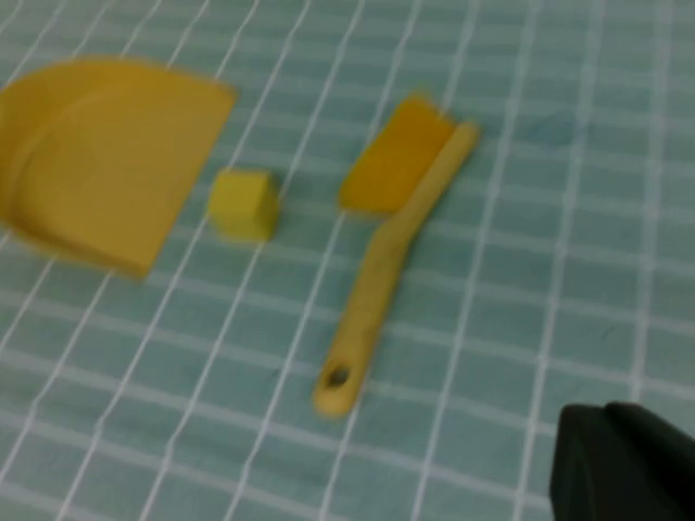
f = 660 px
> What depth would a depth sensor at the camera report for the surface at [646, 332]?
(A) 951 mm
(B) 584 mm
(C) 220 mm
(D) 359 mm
D
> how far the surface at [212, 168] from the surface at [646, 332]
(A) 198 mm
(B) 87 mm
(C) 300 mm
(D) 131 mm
C
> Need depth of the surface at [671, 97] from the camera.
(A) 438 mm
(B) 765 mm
A
